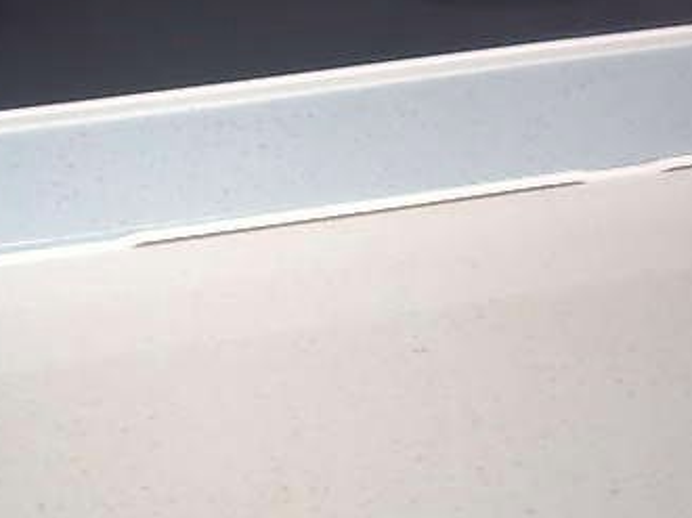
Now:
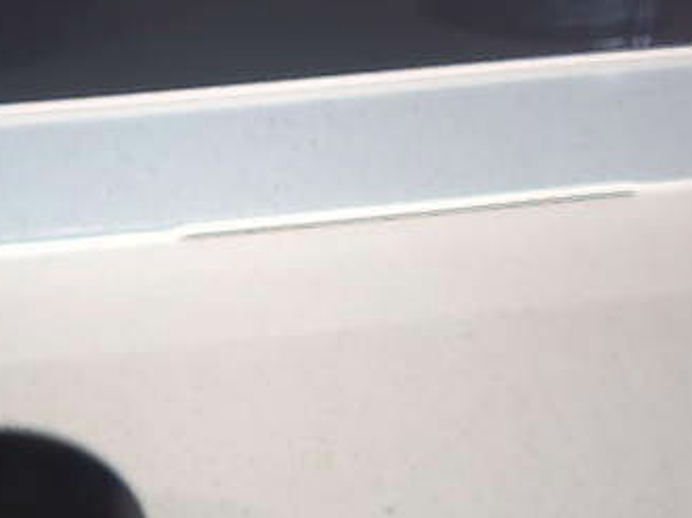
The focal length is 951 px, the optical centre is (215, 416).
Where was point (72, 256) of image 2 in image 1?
[23, 270]
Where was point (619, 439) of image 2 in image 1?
[574, 460]
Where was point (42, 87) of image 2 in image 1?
out of view
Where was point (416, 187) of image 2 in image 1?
[370, 184]
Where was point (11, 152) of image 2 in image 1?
out of view
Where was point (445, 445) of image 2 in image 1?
[402, 473]
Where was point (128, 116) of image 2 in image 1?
[73, 125]
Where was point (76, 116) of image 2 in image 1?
[19, 127]
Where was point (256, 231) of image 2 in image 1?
[210, 235]
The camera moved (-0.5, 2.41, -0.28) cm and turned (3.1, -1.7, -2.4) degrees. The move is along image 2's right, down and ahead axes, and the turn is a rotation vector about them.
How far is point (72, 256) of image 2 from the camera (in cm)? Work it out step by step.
In image 1: (23, 270)
Lens distortion: small
Without the rotation = (23, 270) rotated by (-3.1, 1.7, 2.4) degrees = (59, 316)
Shift in y = 316 - 256 = 60 px
Pixels from centre = 316 - 416 = -100 px
Depth = (focal length * move down - pixels from centre * move ahead) / shift = (951 * 2.41 - (-100) * (-0.28)) / 60 = (2291.91 - 28) / 60 = 2263.91 / 60 = 37.7 cm
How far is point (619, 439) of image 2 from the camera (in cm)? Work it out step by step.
In image 1: (574, 460)
Lens distortion: small
Without the rotation = (574, 460) rotated by (-3.1, 1.7, 2.4) degrees = (605, 528)
Shift in y = 528 - 439 = 89 px
Pixels from centre = 528 - 416 = 112 px
Depth = (focal length * move down - pixels from centre * move ahead) / shift = (951 * 2.41 - 112 * (-0.28)) / 89 = (2291.91 - (-31.36)) / 89 = 2323.27 / 89 = 26.1 cm
